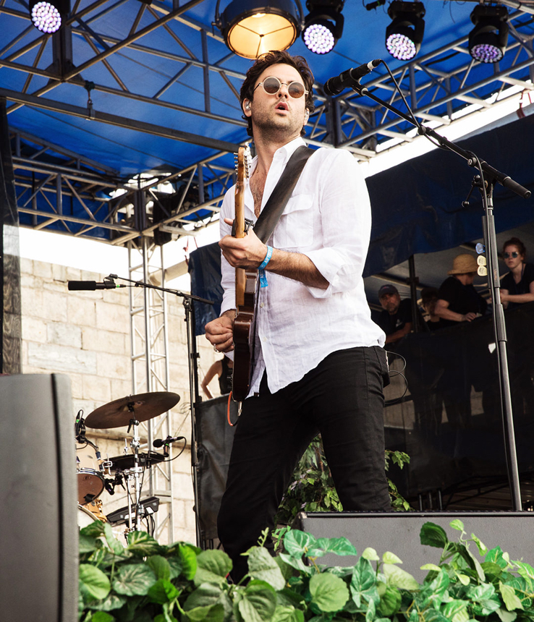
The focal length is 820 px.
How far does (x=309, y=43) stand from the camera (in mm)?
7230

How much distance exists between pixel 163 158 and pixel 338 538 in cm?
985

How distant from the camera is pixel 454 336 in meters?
5.65

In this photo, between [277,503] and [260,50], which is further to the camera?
[260,50]

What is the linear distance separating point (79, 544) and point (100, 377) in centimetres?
1120

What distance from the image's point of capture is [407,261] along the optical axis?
771 centimetres

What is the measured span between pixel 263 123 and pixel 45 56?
7336 mm

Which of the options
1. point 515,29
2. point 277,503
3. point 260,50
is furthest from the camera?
point 515,29

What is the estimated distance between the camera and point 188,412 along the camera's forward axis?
12336 mm

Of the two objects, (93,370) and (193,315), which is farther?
(93,370)

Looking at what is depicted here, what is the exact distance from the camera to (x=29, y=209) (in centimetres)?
1065

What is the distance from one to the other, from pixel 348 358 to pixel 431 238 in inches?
173

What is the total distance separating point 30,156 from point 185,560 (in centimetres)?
1022

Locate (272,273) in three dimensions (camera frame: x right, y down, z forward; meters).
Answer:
(0.01, -0.10, 2.17)

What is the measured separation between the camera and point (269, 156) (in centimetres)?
242

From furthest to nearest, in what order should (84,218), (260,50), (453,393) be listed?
(84,218)
(260,50)
(453,393)

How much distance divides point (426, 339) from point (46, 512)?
5.05 metres

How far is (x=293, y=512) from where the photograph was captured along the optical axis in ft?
18.4

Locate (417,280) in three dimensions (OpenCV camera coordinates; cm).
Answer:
(128, -26, 697)

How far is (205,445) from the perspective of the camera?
23.9 ft

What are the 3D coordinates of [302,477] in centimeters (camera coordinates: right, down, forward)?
(24, 114, 558)

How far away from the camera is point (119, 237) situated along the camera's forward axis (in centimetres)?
1177
